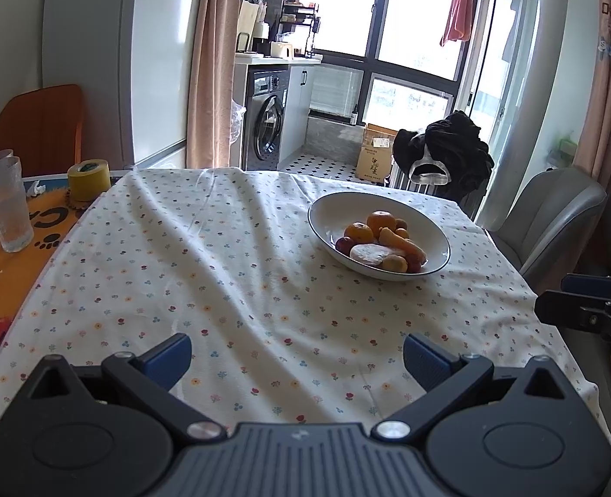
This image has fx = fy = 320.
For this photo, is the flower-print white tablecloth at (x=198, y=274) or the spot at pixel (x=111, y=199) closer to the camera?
The flower-print white tablecloth at (x=198, y=274)

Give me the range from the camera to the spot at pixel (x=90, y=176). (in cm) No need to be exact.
45 cm

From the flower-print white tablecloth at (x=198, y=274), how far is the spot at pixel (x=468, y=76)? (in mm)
2794 mm

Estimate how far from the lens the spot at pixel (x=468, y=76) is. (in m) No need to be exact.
2.18 m

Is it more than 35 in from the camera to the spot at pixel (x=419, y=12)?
Yes

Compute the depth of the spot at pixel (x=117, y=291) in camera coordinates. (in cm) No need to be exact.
31 cm

